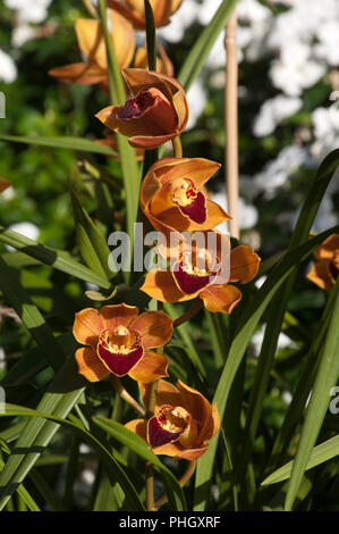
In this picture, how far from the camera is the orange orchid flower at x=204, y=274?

About 23.1 inches

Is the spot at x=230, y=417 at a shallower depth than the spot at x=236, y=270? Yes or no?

No

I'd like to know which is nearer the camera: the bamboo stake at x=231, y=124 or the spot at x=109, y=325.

The spot at x=109, y=325

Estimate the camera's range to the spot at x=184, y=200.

About 22.7 inches

